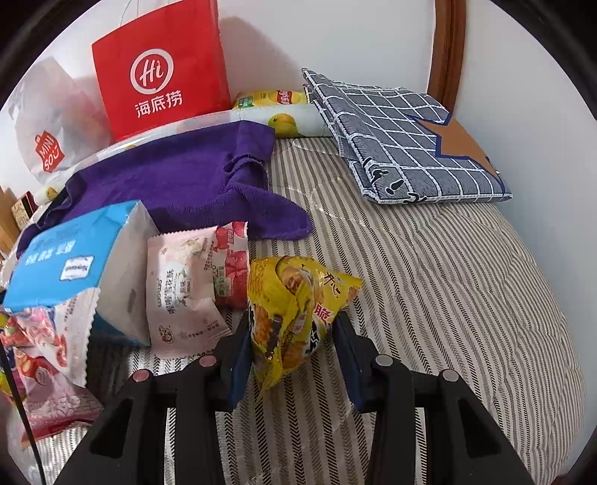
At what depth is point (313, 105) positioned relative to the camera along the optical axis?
299 millimetres

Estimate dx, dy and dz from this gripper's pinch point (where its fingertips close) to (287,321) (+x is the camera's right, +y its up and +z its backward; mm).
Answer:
(-4, 12, 42)

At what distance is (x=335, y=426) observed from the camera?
0.091 metres

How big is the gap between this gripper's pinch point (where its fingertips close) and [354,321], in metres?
0.035

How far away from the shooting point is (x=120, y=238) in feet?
0.336

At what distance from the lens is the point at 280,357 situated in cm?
8.9

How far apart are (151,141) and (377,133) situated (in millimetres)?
320

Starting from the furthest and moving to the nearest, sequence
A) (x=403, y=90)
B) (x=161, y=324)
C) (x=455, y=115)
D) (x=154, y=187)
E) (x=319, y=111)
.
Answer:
(x=455, y=115) → (x=403, y=90) → (x=319, y=111) → (x=154, y=187) → (x=161, y=324)

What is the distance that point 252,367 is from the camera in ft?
0.355

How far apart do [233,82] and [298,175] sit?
310mm

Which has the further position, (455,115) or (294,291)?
(455,115)

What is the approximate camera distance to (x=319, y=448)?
0.083 meters

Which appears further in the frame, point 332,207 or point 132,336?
point 332,207

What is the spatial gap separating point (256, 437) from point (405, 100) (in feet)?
1.601

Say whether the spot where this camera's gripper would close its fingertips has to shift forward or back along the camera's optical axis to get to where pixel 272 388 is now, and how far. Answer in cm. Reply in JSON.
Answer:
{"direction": "back", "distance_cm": 2.5}

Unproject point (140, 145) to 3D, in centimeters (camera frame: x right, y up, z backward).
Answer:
(-23.9, 17.7, -26.4)

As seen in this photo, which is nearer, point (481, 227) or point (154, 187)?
point (481, 227)

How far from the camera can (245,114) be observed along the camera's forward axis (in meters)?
0.281

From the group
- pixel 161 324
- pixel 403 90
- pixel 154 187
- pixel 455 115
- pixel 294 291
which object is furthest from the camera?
pixel 455 115

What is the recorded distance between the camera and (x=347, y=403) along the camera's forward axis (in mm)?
99

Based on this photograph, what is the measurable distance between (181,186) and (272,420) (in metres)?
0.236

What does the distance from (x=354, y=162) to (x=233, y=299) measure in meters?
0.189

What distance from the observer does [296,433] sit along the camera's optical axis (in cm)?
8.9

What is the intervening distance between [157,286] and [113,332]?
3.8 centimetres

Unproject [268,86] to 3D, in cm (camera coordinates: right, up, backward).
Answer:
(-5.3, 35.0, -36.6)

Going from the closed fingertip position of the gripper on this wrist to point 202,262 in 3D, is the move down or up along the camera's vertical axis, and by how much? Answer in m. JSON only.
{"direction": "up", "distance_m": 0.035}

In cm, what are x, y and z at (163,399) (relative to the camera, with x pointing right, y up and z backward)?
(-4.5, -4.8, -5.8)
